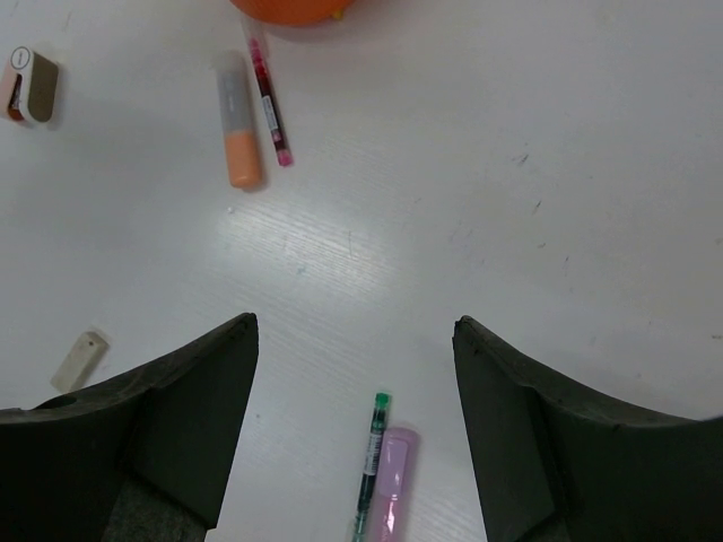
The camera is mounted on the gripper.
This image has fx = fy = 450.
Is the pink glue stick @ 400,445 still farther away than 1 cm along the line the tool tip is pointing? True or false?
Answer:
true
Before grasping the green pen @ 382,400, does the gripper need to go left? True or false?
Answer:
false
Which way, and how far, should the hand shift sideways to be centered on the pink glue stick @ 400,445, in centimeters? A rough figure will do. Digits only. Use signs: + is right.
Answer:
3
fingers to the orange-pink marker @ 237,117 how far
(Unit: centimeters) A rough figure will do. Digits only.
Answer:
27
Distance the end effector must still advance to draw level with the green pen @ 382,400, in centimeters? A rough figure will do. Digits only.
Answer:
6
